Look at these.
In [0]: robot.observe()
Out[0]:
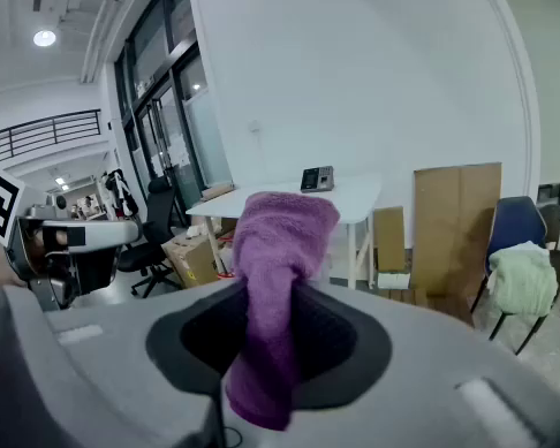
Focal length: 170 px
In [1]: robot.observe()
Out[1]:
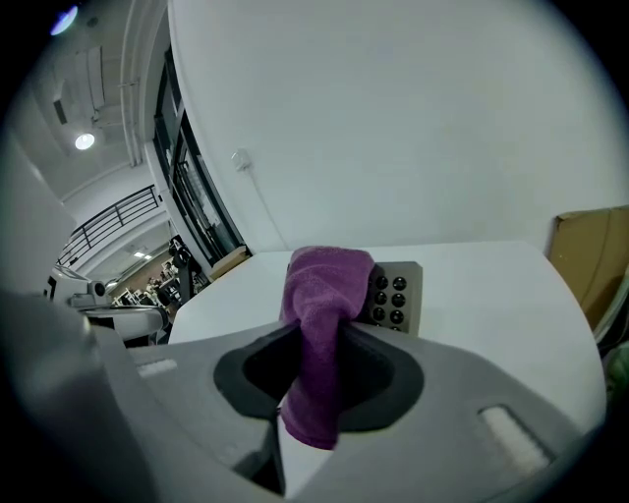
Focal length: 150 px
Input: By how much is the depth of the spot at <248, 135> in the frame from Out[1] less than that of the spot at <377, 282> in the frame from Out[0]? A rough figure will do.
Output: 72 centimetres
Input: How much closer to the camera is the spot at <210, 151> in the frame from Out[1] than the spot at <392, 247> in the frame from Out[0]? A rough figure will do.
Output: 45 centimetres
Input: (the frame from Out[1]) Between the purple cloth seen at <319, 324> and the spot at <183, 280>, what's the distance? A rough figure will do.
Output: around 162 centimetres
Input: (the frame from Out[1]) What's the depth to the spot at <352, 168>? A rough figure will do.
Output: around 40 centimetres
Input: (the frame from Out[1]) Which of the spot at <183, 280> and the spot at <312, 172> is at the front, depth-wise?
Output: the spot at <312, 172>
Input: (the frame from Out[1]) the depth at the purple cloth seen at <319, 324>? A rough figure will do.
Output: around 9 centimetres
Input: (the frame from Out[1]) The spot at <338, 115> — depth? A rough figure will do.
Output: around 33 centimetres
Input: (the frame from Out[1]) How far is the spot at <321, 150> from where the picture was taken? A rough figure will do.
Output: around 42 centimetres
